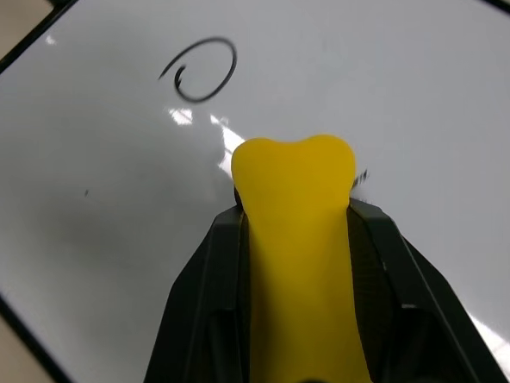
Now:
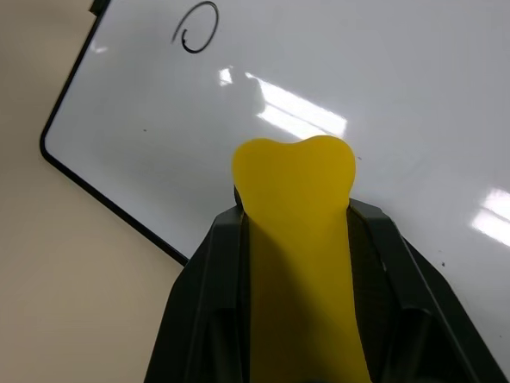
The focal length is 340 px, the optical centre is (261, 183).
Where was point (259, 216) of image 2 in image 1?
moved
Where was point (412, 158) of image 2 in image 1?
hidden
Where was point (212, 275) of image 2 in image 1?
on the gripper
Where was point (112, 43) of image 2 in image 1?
[69, 52]
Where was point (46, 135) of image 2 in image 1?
out of view
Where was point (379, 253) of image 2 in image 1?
on the gripper
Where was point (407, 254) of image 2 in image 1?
on the gripper
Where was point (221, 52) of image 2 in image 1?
[230, 111]
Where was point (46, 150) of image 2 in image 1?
out of view
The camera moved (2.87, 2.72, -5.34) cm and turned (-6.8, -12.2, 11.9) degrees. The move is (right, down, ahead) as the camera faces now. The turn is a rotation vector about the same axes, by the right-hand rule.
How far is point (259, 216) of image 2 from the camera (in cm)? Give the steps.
Same point in image 1: it moved, so can't triangulate
Depth by eye ≈ 8.9 cm
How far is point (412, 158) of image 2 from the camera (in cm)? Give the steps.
Same point in image 1: hidden, so can't triangulate
Depth by eye ≈ 14.3 cm
